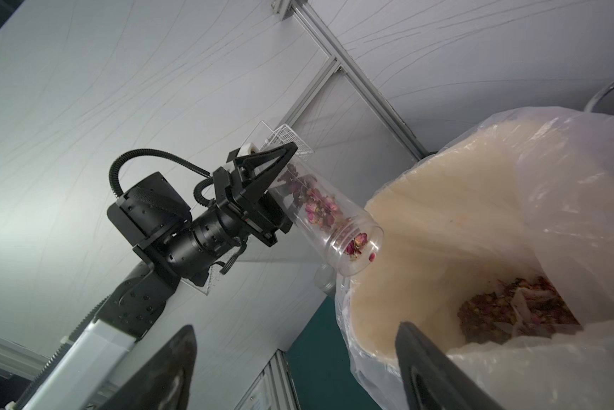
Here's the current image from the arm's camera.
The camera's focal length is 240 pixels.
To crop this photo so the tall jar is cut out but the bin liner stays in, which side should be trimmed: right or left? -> Left.
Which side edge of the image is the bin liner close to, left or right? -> Right.
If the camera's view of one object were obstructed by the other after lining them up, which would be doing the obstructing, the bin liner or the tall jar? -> The bin liner.
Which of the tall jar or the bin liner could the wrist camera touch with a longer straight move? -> The tall jar.
